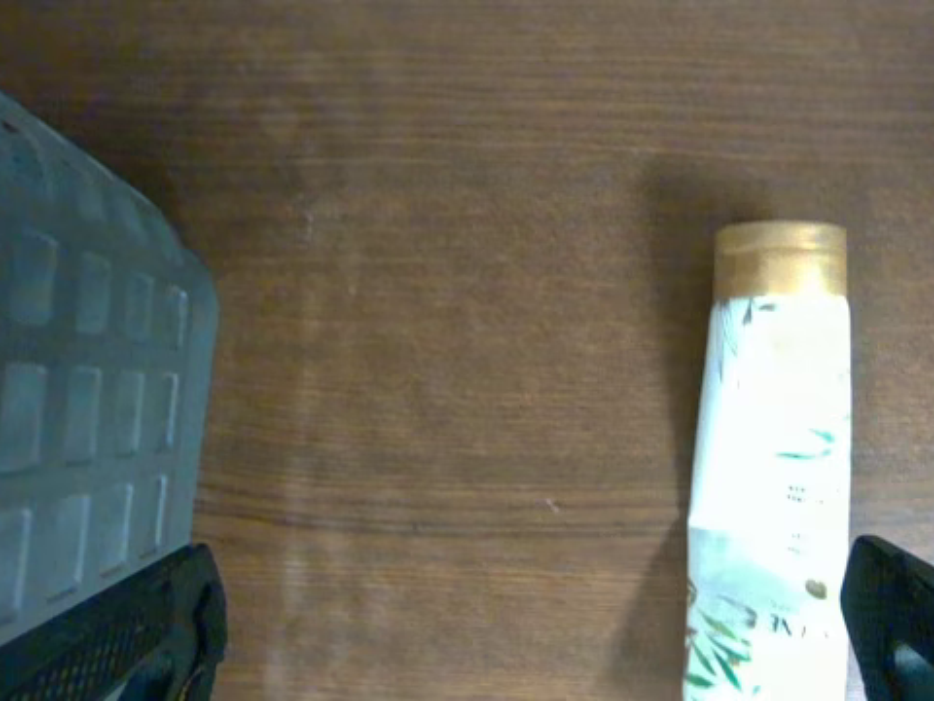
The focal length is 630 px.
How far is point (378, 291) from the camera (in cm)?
27.7
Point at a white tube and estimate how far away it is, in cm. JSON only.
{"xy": [771, 487], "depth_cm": 23.9}
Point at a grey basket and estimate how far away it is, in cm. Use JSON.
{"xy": [65, 310], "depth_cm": 16.9}
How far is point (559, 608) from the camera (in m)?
0.26
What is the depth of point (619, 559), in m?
0.26
